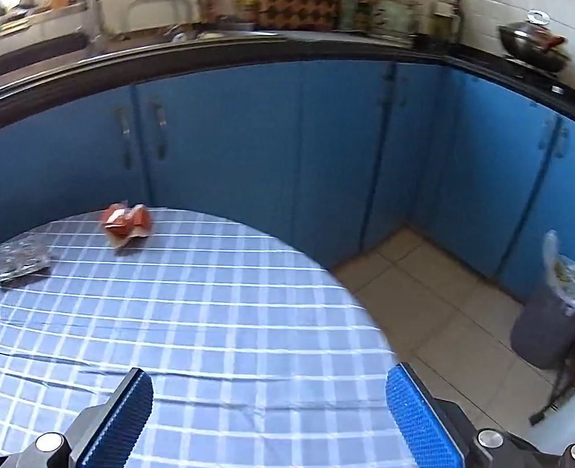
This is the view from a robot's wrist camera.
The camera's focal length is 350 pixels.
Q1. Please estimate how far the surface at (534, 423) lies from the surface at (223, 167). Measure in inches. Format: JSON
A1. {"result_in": 44.0}

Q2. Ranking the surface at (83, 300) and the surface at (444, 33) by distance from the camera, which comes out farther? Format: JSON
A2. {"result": "surface at (444, 33)"}

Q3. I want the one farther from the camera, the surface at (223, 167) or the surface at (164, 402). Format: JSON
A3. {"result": "surface at (223, 167)"}

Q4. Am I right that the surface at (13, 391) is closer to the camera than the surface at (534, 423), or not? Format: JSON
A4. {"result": true}

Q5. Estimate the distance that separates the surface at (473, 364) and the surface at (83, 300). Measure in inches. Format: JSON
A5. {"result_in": 43.1}

